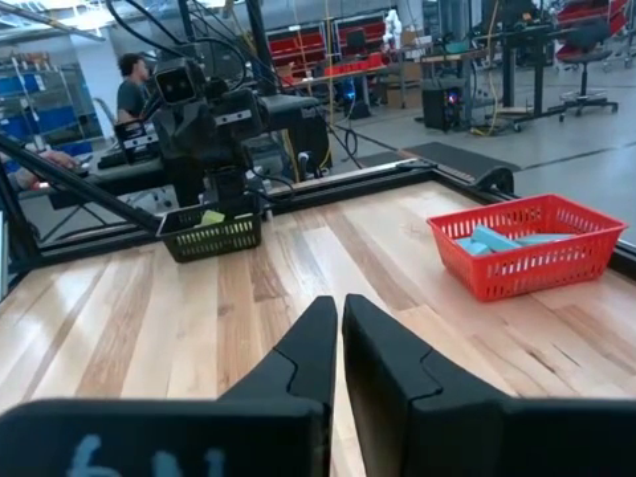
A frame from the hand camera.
> What distance separates the point at x=513, y=309 from the camera? Roughly is fine. Answer in a sentence.
It's 400 millimetres away.
> Depth estimate for the point at x=602, y=111, please. Roughly is fine. Tell me briefly.
Looks like 4355 millimetres.
> Are the camera and the point at x=581, y=186 separated by more than 7000 millimetres?
Nope.
> What is the depth value of the point at x=192, y=54? Roughly is fine. Answer in a sentence.
Its depth is about 581 millimetres.
> Is the point at x=318, y=215 in excess of 500 millimetres from the lens?
Yep.
> the depth at the point at x=304, y=204? Roughly is fine. Tell me briefly.
Somewhere near 767 millimetres.
> Estimate the distance between the camera and the point at x=325, y=259. Roughly is fine. Answer in a sentence.
It's roughly 562 millimetres from the lens.
